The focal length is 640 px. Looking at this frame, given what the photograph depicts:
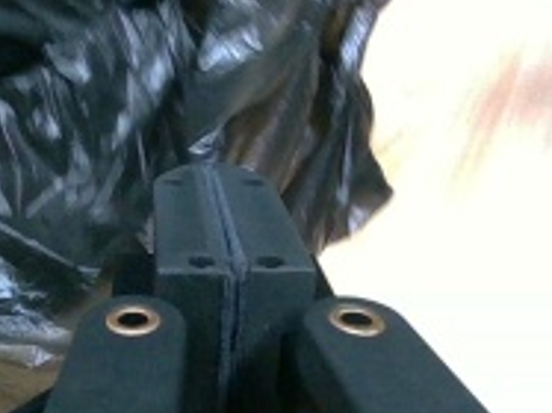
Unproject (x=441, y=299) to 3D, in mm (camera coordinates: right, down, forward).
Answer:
(66, 38, 282)

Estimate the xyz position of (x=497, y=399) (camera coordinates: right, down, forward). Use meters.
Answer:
(0.081, 0.073, 0.262)

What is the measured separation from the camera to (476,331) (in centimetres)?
27.7

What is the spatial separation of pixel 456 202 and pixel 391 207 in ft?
0.101

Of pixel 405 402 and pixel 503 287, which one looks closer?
pixel 405 402

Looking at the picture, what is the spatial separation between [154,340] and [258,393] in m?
0.022

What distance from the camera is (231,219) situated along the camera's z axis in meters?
0.094

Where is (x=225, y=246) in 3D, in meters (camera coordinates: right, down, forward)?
(-0.007, 0.005, 0.086)

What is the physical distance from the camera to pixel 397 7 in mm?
384

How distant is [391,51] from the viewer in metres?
0.362

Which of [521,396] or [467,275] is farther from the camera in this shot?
[467,275]

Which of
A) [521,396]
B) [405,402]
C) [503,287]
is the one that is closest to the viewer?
[405,402]

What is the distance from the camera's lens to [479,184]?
320 millimetres

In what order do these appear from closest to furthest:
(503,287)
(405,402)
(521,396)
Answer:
1. (405,402)
2. (521,396)
3. (503,287)

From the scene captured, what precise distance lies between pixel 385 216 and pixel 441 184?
0.035 meters

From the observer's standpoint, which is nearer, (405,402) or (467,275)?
(405,402)

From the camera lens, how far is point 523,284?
29.3cm

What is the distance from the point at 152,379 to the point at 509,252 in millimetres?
264

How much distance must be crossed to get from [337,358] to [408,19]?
1.116 ft

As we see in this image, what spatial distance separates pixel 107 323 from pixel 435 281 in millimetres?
233

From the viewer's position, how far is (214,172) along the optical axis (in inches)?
4.68

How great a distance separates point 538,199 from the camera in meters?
0.320

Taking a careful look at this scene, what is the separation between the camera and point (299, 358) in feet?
0.244
